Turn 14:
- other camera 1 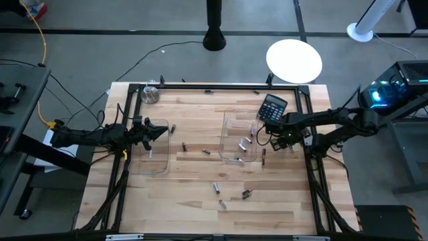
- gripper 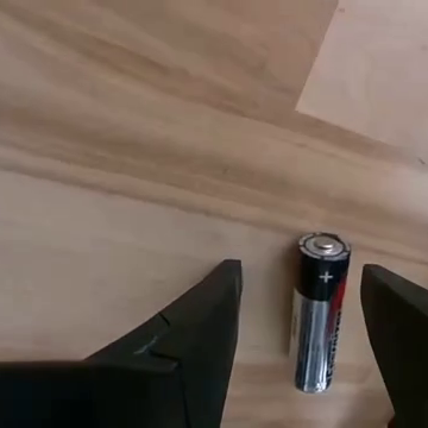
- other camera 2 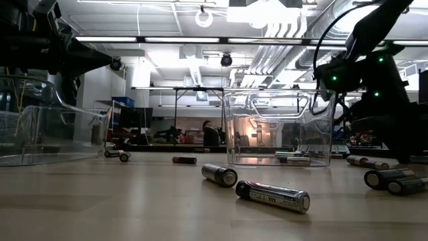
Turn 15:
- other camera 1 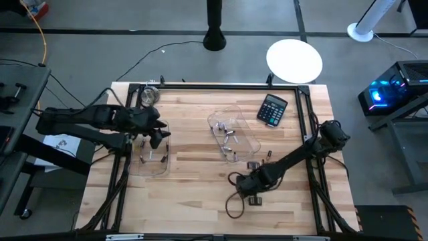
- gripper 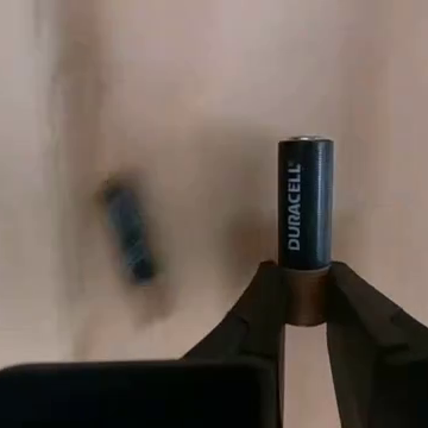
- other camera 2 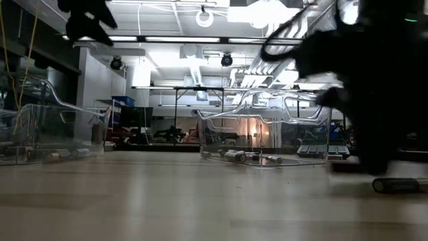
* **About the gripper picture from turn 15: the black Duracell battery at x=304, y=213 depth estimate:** 9.5 centimeters
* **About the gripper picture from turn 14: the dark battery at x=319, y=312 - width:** 1.3 centimeters
